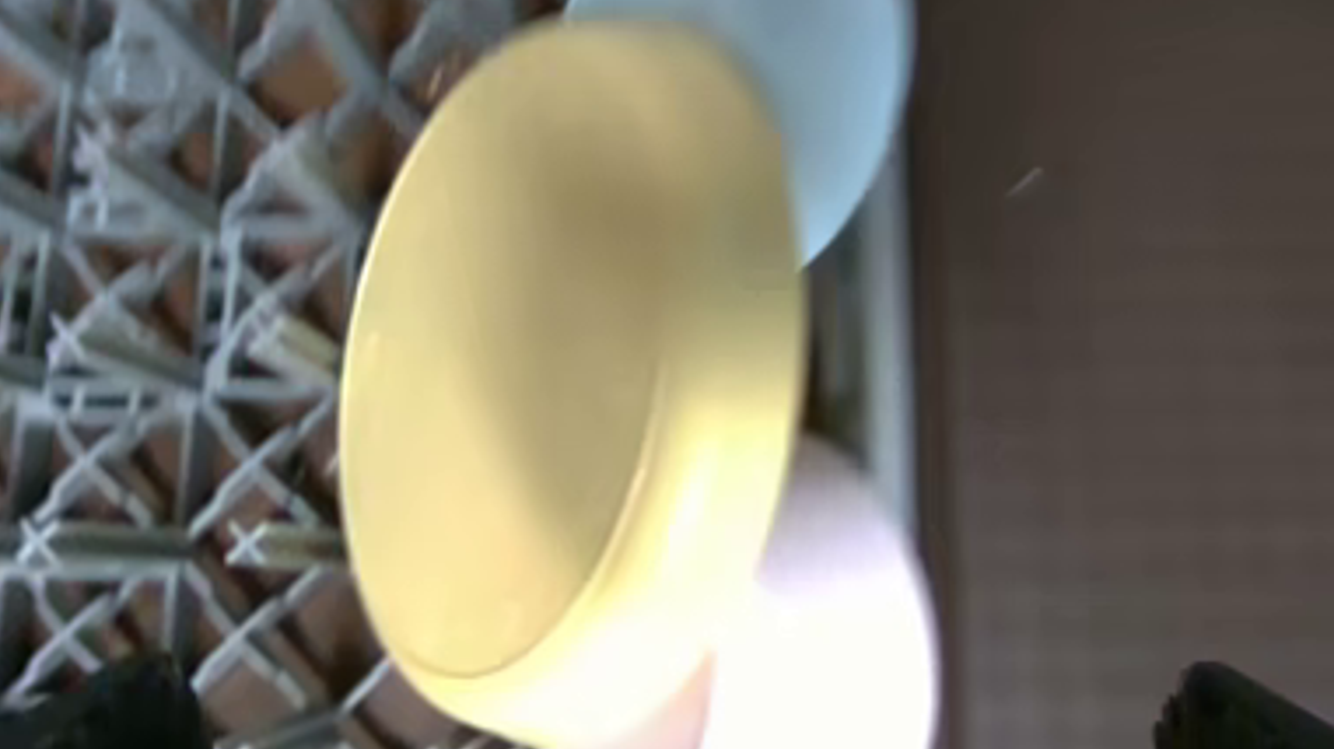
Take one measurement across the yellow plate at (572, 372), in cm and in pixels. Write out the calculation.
Real span ≈ 16.2 cm
Edge pixels: (516, 741), (626, 22)
Apparent span = √((626 - 516)² + (741 - 22)²) = 727 px
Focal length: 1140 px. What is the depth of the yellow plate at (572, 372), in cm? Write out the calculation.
Distance from the camera = focal length × real span / apparent span = 1140 × 16.2 / 727 = 25.4 cm
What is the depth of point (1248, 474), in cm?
37.3
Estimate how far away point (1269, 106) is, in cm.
40.2
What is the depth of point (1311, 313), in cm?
38.5
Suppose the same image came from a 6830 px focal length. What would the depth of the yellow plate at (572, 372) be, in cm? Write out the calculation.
Distance from the camera = focal length × real span / apparent span = 6830 × 16.2 / 727 = 152.2 cm
